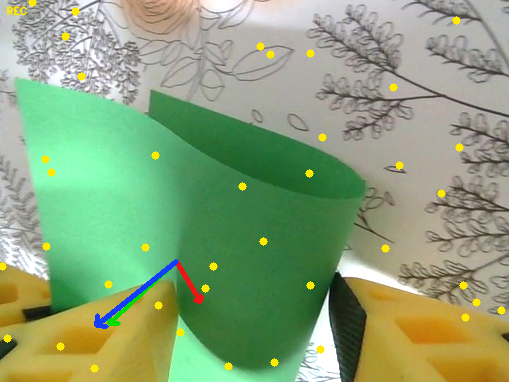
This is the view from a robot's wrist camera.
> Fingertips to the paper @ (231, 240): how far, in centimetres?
1.6
